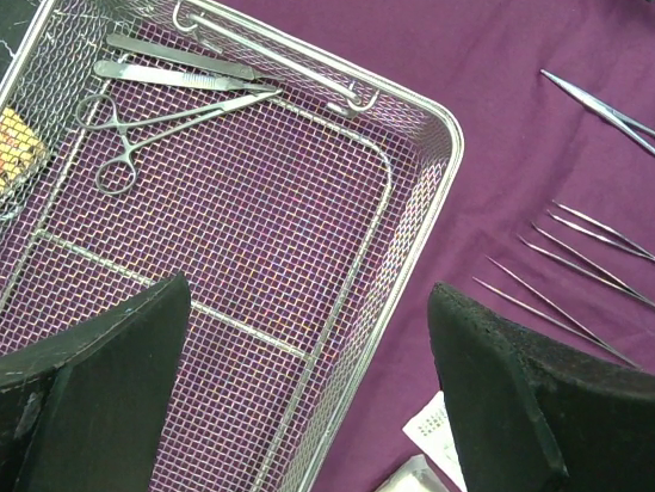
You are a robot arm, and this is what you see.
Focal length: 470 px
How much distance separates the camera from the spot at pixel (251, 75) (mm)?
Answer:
roughly 316 mm
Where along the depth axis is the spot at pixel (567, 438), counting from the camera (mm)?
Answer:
roughly 70 mm
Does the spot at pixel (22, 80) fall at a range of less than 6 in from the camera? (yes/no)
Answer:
no
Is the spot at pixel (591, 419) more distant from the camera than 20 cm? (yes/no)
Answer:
no
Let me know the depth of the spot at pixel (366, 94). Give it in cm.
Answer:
roughly 26.7 cm
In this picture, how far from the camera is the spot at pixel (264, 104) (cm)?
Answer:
roughly 32.2 cm
